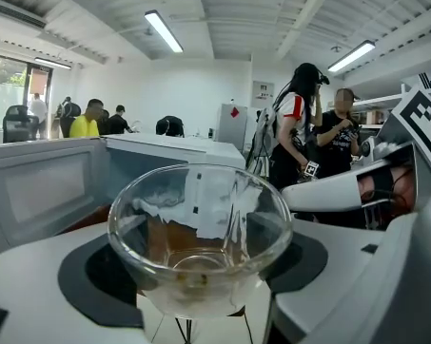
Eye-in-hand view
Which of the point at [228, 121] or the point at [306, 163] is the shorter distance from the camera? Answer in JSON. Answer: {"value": "point at [306, 163]"}
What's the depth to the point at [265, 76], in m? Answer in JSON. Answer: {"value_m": 2.73}
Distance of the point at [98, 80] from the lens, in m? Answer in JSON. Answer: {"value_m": 2.91}
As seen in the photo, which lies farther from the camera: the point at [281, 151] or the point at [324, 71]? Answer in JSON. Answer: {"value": "point at [324, 71]"}
